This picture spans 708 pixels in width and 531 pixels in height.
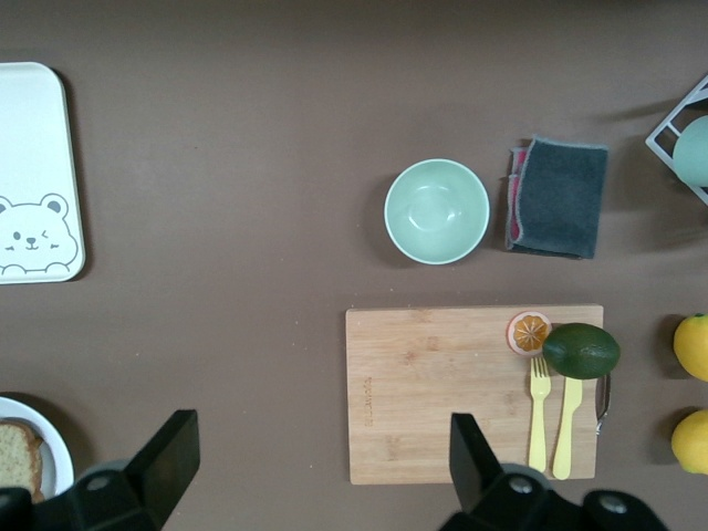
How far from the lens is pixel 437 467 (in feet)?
1.853

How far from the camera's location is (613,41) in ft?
1.686

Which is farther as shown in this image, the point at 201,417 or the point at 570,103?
the point at 201,417

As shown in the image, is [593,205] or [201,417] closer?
[593,205]

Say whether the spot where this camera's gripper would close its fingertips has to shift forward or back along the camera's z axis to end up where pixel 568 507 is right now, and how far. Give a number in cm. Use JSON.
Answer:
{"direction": "back", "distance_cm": 6.0}

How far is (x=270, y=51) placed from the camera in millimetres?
517

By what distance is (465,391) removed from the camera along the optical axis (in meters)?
0.552

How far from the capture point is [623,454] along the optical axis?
22.68 inches

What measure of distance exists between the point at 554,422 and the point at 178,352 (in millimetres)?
502

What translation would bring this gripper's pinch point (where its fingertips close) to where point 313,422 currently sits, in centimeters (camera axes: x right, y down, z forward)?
(-4.7, 14.8, 40.9)

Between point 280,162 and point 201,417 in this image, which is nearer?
point 280,162

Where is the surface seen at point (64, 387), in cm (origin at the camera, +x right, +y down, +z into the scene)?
(-39.3, 16.2, 57.1)

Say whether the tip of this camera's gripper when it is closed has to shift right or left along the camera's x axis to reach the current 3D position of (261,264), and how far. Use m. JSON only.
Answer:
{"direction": "left", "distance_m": 0.111}

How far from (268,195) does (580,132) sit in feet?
1.299

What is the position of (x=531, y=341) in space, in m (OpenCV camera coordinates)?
(0.221, 0.093, 0.539)

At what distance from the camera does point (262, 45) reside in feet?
1.695

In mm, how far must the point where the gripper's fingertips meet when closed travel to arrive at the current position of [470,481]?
61

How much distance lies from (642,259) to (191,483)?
67.1cm

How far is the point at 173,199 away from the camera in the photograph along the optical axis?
0.539 m

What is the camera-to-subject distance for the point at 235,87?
523mm

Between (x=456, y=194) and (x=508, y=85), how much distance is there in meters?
0.151

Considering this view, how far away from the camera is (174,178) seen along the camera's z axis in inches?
21.11

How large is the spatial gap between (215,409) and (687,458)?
0.609m

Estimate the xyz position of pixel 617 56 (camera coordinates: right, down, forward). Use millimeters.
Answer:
(318, -256, 516)

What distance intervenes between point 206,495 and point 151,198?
40.8 centimetres
